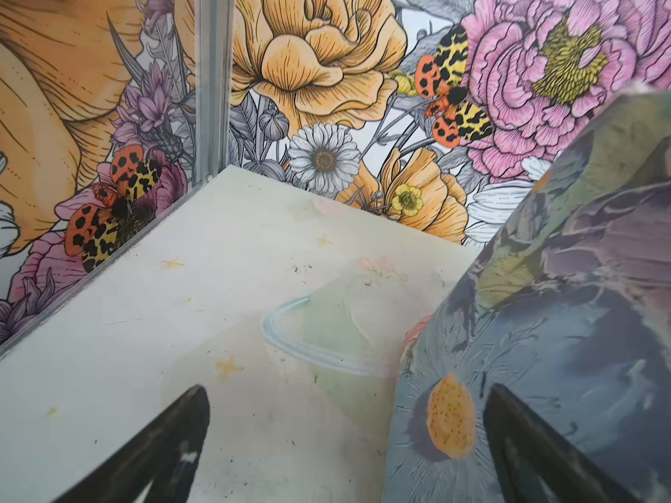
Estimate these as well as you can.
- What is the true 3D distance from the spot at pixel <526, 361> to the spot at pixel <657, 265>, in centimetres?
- It's about 5.6 cm.
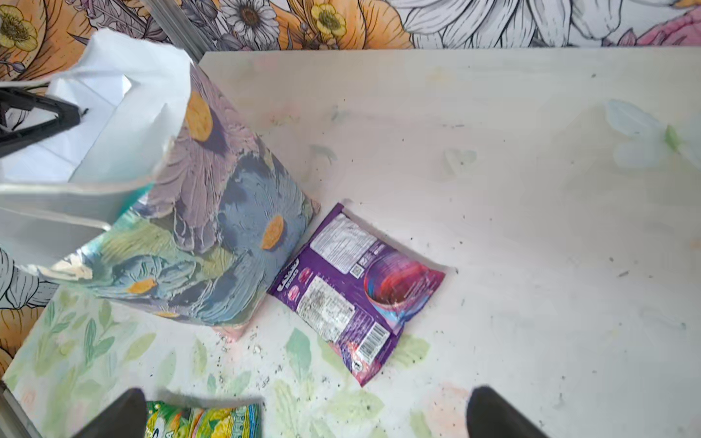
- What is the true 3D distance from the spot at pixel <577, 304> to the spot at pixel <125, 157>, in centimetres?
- It's about 45.2 cm.
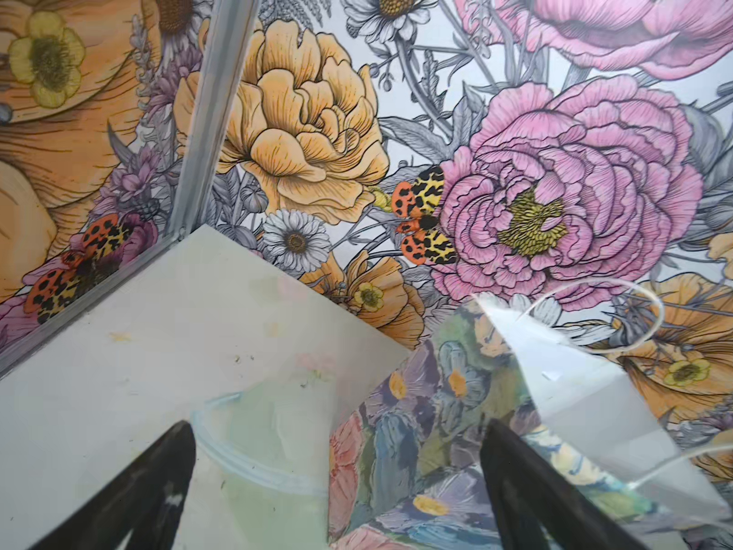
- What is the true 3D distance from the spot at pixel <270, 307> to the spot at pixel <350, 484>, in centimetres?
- It's about 26.5 cm.
